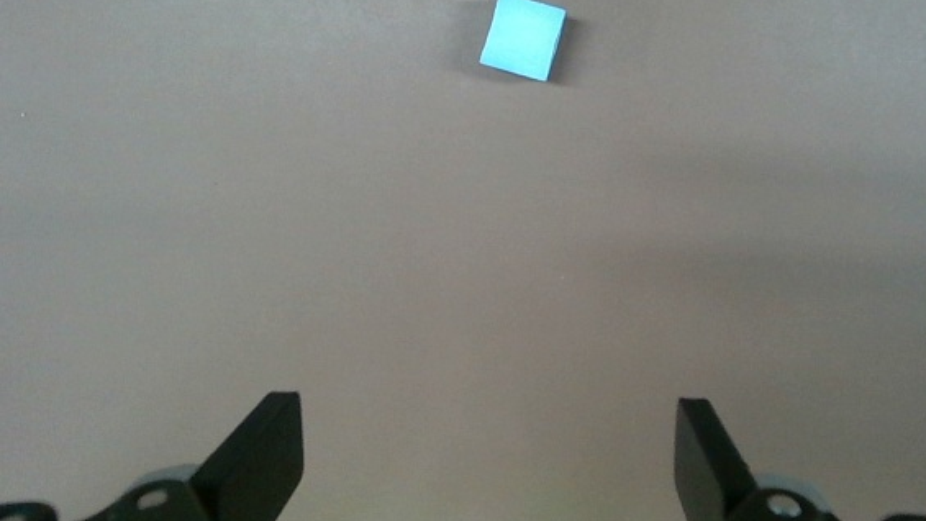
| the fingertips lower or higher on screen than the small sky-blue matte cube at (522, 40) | Lower. |
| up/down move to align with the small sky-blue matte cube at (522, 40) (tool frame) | Up 15.7 centimeters. |
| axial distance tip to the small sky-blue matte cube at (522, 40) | 37.7 centimeters. |
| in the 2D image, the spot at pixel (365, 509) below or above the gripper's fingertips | Below. |
